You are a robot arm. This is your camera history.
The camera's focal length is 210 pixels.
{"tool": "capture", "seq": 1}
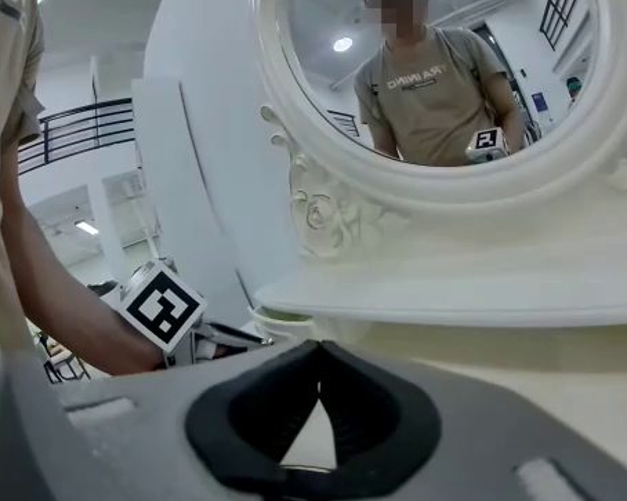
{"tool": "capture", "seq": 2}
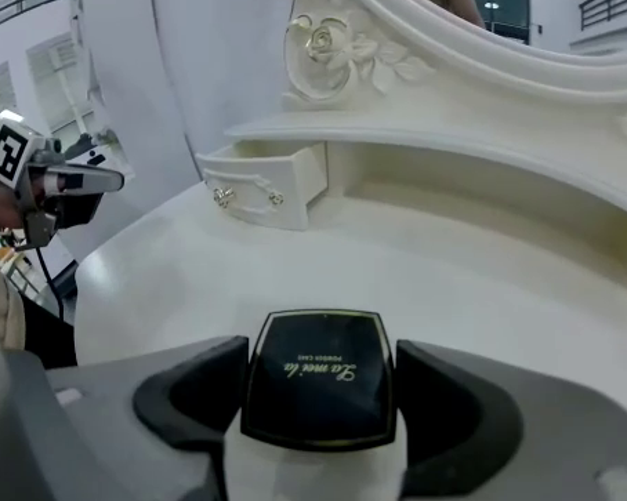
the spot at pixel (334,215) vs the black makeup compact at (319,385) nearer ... the black makeup compact at (319,385)
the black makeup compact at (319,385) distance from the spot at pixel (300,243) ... 128mm
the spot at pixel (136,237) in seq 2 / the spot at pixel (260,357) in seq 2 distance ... 296mm
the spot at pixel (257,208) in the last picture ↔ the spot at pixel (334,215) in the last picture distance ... 83mm
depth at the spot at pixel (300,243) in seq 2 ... 199mm
